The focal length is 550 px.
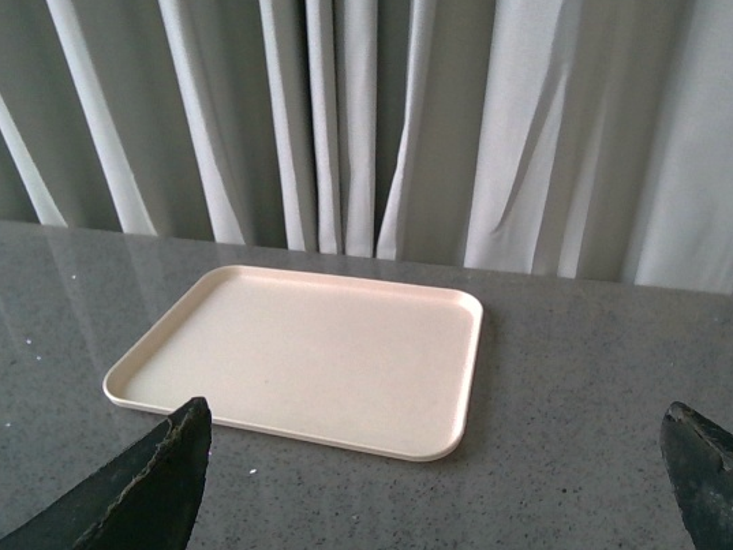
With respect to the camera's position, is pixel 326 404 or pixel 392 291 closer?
pixel 326 404

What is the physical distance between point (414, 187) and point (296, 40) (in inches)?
7.59

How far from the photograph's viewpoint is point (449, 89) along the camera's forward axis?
552 mm

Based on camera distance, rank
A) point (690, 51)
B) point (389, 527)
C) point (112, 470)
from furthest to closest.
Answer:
point (690, 51) > point (389, 527) > point (112, 470)

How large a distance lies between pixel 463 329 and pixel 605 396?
0.477ft

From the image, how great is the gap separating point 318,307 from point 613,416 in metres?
0.302

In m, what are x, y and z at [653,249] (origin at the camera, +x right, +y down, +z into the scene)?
(0.308, -0.028, 0.569)

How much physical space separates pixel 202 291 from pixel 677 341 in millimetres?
491

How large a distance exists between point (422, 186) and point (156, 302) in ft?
1.050

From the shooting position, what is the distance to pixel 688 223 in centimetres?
53.6

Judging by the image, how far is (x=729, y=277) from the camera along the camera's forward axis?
552 millimetres

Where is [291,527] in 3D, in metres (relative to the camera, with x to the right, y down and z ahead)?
(-0.049, 0.166, 0.353)

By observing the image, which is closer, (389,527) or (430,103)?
(389,527)

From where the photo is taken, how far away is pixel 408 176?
23.38 inches

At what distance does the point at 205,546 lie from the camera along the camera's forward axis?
343mm

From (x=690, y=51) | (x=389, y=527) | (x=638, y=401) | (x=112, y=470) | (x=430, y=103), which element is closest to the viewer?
(x=112, y=470)

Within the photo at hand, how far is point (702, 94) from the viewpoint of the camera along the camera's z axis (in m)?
0.474

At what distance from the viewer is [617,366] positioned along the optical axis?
0.480 m

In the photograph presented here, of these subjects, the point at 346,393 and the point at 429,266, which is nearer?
the point at 346,393

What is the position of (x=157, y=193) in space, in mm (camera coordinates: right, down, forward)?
(-270, -106, 720)

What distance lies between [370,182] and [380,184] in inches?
0.66

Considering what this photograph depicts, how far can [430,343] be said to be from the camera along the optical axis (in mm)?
517

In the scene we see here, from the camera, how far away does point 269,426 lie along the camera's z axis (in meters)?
0.429
